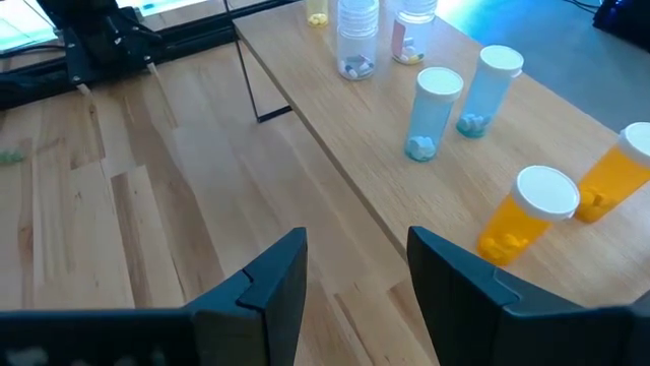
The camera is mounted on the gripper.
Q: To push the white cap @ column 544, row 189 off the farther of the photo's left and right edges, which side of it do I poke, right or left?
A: right
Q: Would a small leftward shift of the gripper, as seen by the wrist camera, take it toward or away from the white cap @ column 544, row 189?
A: away from
